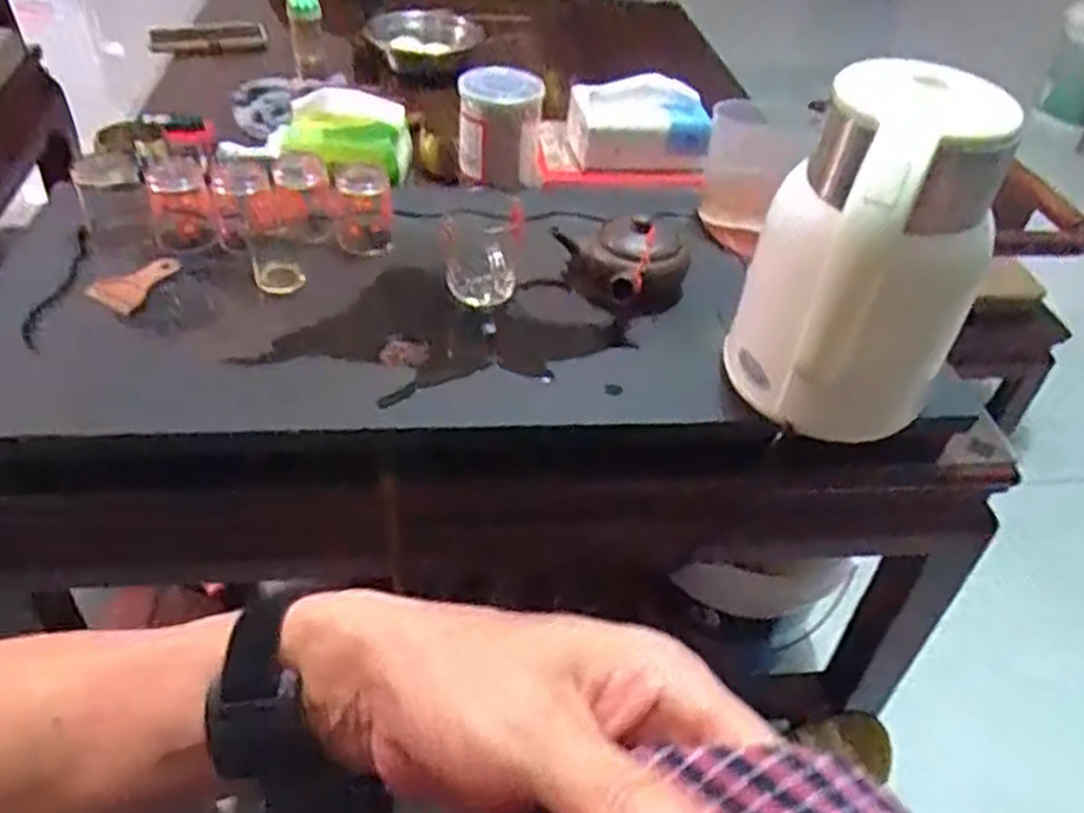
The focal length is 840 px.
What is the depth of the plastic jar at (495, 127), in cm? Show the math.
Endpoints: (501, 66), (501, 189)
Real size ≈ 13.2 cm
Apparent size = 189 − 66 = 123 px
Depth = focal length × real size / apparent size = 840 × 13.2 / 123 = 90.1 cm
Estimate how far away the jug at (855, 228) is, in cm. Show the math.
Endpoints: (959, 68), (799, 434)
Real size ≈ 27.8 cm
Apparent size = √((959 − 799)² + (434 − 68)²) = 399 px
Depth = focal length × real size / apparent size = 840 × 27.8 / 399 = 58.5 cm
